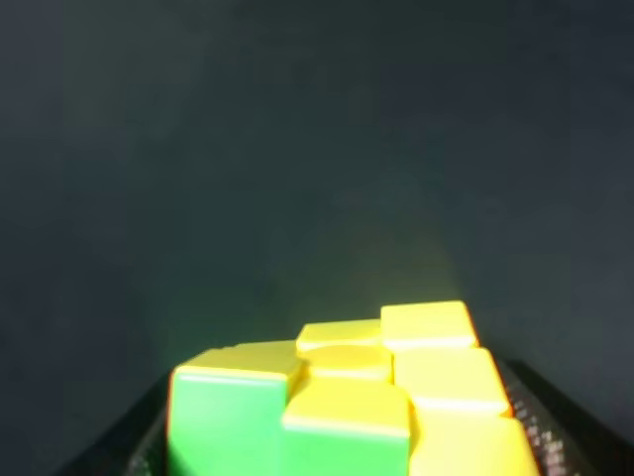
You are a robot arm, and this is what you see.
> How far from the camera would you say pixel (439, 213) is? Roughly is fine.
Around 19 centimeters
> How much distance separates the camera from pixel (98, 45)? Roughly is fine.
Around 18 centimeters
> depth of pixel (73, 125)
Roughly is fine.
Around 18 centimeters
